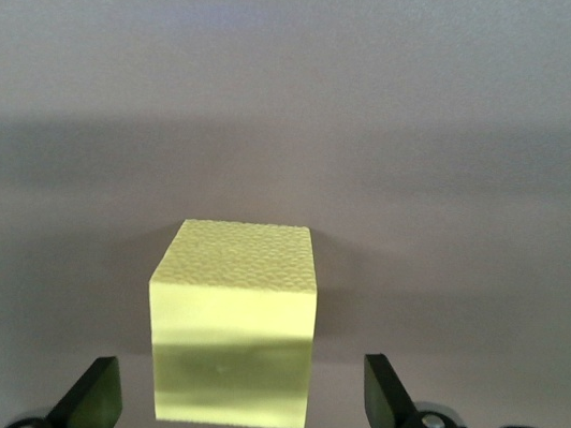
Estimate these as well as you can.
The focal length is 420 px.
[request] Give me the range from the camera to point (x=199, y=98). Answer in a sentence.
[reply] I'd estimate 17.1 centimeters.
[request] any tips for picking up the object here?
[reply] Grip it lightly on two opposite sides, since it looks like soft foam that could dent.
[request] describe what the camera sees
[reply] A yellow foam-like block with a textured top sits on a plain grey surface, with two dark gripper fingers at the bottom edge of the view.
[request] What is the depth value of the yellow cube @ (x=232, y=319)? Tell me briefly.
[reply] Approximately 13.3 centimeters.
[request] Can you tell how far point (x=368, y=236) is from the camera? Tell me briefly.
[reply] About 19.1 centimeters from the camera.
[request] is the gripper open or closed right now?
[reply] It's open, with the two fingers spread apart.
